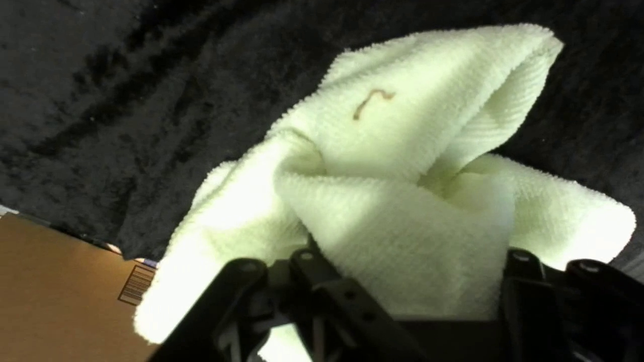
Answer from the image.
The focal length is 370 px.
[request] distance camera the spot at pixel (x=244, y=229)
(A) 0.102 metres
(B) 0.288 metres
(C) 0.144 metres
(D) 0.203 metres
[reply] C
[request] Distance, the spot at pixel (x=460, y=301) to the spot at pixel (x=613, y=219)?
(A) 0.343 metres
(B) 0.092 metres
(C) 0.048 metres
(D) 0.178 metres
[reply] B
[request] does the spot at pixel (x=379, y=46) sit closer to the lens than the spot at pixel (x=424, y=269) does
(A) Yes
(B) No
[reply] B
